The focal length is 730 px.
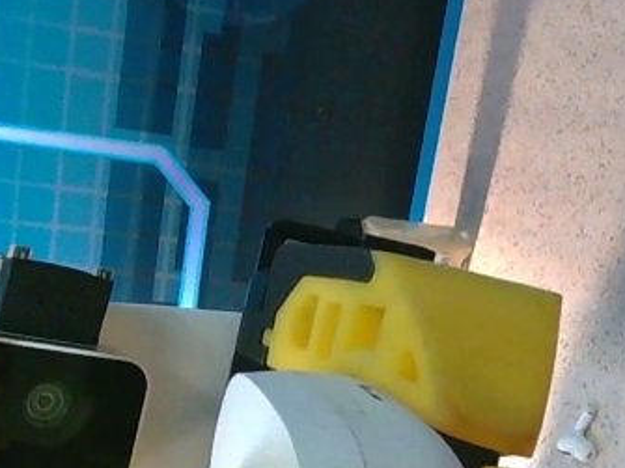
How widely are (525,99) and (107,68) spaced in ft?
1.25

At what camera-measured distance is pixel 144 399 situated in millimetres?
163

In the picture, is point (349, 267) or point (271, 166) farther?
point (271, 166)

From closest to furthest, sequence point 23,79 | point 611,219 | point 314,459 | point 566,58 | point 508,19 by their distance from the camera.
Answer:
point 314,459, point 611,219, point 566,58, point 508,19, point 23,79

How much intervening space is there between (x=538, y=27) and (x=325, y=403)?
0.49 metres

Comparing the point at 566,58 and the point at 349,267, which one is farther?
the point at 566,58

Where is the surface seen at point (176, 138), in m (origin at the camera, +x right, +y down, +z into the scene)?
(-0.128, -0.090, 0.709)

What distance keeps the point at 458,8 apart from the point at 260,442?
678mm

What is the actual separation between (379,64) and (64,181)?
0.32 meters

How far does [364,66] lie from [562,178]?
0.31 meters

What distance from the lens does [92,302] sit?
16.7 cm

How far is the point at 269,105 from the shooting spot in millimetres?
720

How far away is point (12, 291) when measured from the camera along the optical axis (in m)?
0.16

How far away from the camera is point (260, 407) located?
0.09 meters

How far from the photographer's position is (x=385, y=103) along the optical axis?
2.436 ft

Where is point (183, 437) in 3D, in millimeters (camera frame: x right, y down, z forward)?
(-31, 49, 178)

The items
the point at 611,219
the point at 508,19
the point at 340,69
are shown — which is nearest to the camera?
the point at 611,219

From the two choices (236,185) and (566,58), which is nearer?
(566,58)

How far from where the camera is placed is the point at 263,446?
0.291 feet

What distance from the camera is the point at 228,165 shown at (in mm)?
723

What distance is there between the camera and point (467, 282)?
11.5 cm

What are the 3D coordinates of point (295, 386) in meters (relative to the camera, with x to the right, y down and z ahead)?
(-0.002, 0.020, 0.095)
